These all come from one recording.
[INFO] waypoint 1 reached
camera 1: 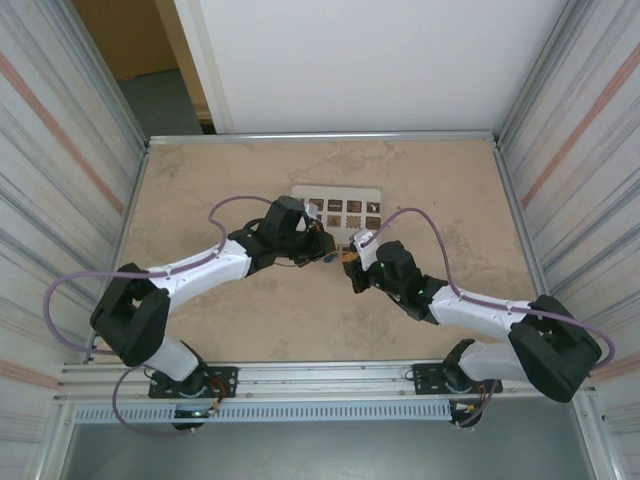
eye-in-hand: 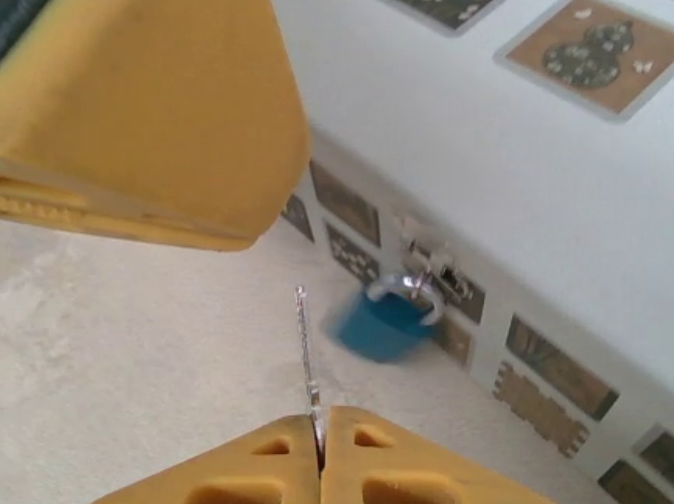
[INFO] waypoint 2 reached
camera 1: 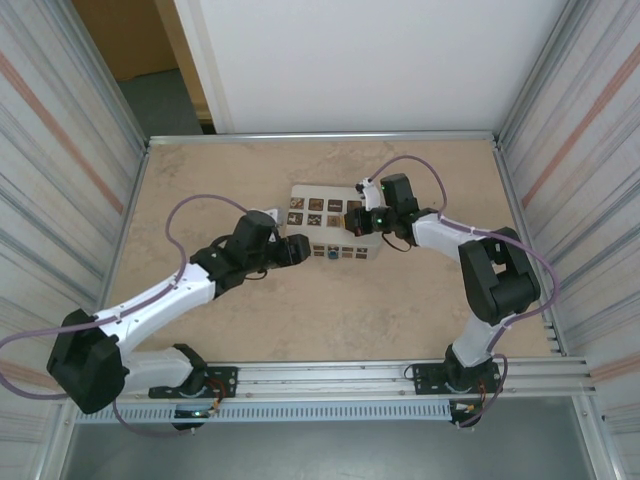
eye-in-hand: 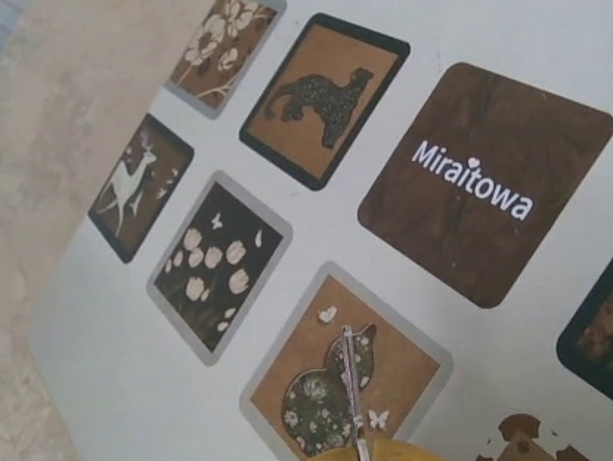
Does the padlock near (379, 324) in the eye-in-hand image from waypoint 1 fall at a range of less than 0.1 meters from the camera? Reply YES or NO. NO
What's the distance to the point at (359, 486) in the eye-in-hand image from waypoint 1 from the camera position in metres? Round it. 0.07 meters or so.
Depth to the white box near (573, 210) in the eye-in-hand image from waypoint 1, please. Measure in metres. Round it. 0.13 meters, roughly.
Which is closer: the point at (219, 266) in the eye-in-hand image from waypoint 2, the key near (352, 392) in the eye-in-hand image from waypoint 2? the key near (352, 392) in the eye-in-hand image from waypoint 2
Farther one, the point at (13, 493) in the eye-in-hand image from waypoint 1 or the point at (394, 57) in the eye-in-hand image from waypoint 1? The point at (13, 493) in the eye-in-hand image from waypoint 1 is the more distant one.
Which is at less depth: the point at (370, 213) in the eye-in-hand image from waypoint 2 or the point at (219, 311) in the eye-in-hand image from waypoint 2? That's the point at (370, 213) in the eye-in-hand image from waypoint 2.
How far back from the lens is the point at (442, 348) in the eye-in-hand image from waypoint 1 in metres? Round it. Approximately 0.20 meters.
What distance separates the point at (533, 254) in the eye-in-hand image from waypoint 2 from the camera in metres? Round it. Approximately 0.09 meters.
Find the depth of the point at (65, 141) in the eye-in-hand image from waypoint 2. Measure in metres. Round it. The depth is 0.43 meters.
